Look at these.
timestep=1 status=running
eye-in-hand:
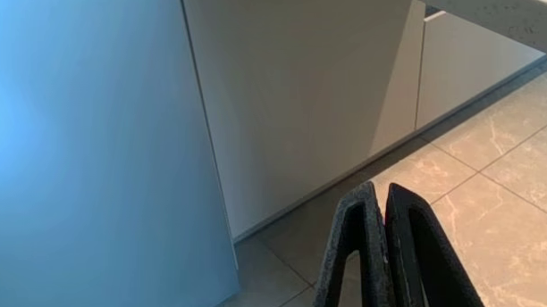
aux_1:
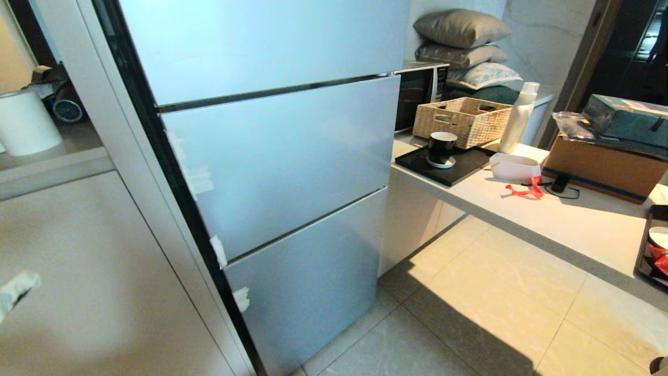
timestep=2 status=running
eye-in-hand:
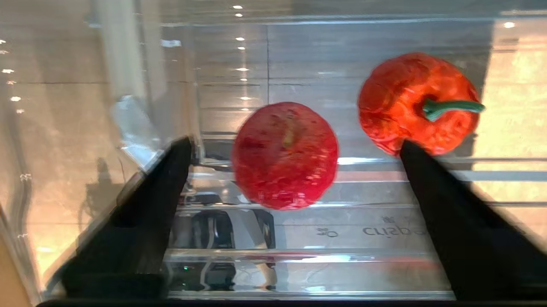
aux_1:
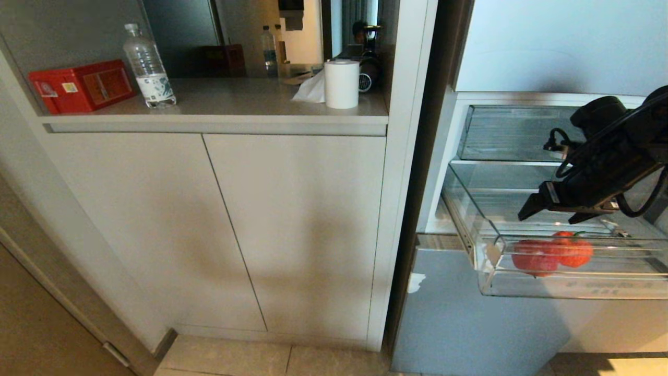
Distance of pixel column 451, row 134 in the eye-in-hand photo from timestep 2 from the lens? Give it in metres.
0.18
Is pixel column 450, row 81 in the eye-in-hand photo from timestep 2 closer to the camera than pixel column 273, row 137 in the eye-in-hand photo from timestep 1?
Yep.
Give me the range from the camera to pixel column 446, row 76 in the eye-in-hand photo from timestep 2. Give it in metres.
0.17
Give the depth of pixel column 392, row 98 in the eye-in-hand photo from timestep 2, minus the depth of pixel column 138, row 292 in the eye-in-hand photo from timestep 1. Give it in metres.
-0.90
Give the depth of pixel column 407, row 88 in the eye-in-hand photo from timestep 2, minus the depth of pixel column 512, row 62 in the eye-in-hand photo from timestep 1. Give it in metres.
-1.50
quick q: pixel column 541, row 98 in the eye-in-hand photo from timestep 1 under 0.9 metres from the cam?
Nope.
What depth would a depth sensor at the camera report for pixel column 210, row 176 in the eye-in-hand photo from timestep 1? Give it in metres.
1.06
